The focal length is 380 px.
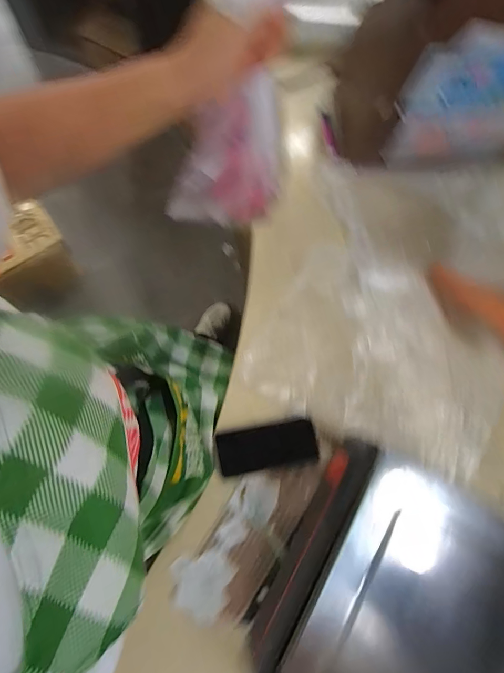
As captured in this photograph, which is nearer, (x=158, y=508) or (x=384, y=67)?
(x=158, y=508)

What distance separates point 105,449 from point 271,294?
16.96 inches

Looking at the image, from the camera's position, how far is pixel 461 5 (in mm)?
481

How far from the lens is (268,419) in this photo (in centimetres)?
60.3

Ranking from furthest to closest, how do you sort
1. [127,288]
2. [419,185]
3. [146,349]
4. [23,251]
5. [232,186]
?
[127,288] → [23,251] → [419,185] → [146,349] → [232,186]

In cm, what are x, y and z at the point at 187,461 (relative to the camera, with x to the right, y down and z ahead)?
(-9.6, 18.4, 55.8)

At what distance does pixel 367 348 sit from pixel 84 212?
1117 millimetres

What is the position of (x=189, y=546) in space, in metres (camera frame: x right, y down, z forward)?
(-0.094, 0.309, 0.558)

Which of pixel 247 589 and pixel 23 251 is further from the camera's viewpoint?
pixel 23 251

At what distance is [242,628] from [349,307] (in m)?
0.51

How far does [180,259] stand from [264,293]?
872 mm

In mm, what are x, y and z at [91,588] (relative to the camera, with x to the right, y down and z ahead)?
(-102, 159, 235)

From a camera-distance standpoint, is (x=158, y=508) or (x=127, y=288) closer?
(x=158, y=508)

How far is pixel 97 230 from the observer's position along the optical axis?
1.33 meters

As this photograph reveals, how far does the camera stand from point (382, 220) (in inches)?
26.12

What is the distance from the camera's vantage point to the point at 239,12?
11.78 inches

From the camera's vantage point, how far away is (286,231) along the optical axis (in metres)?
0.65

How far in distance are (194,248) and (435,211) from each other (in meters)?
0.93

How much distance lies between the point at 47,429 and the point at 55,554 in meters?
0.07

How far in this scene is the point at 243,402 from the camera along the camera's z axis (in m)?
0.60

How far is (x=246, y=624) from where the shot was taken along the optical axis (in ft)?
1.78

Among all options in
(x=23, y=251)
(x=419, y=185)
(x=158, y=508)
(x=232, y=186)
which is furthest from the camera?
(x=23, y=251)

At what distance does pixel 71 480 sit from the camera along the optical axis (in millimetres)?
237
